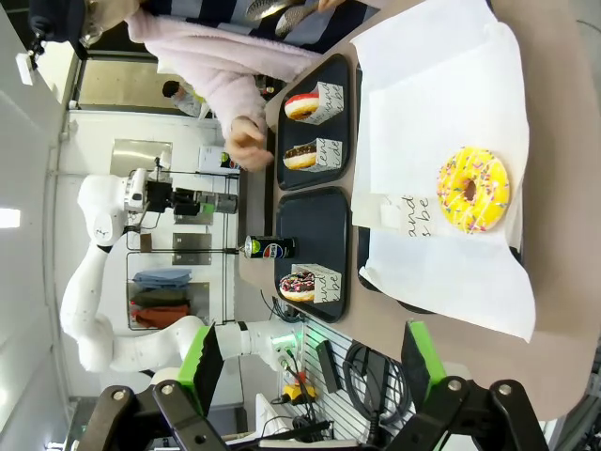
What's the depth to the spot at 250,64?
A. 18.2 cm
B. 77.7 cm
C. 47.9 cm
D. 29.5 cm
B
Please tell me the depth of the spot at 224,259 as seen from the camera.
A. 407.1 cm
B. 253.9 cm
A
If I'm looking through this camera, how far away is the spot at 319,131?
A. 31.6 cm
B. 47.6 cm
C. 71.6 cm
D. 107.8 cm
C
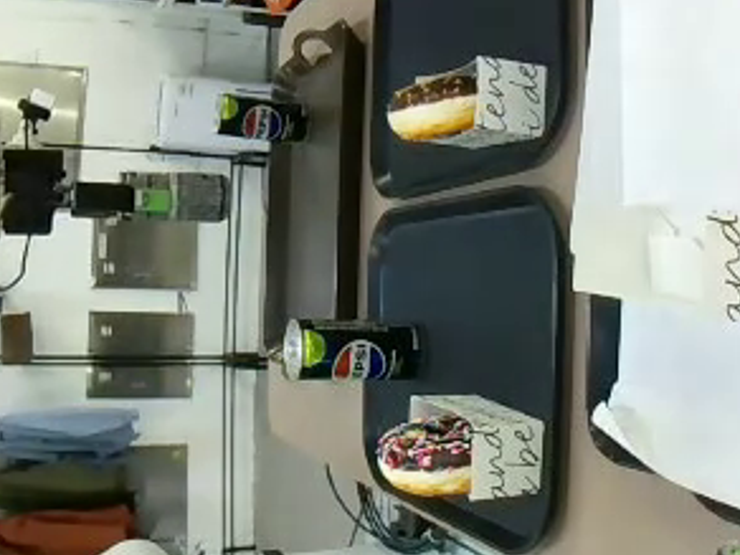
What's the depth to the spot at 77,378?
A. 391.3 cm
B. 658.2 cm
A
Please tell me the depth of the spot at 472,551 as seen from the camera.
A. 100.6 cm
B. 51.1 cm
A
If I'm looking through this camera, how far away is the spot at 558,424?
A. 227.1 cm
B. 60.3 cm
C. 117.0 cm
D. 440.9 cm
B
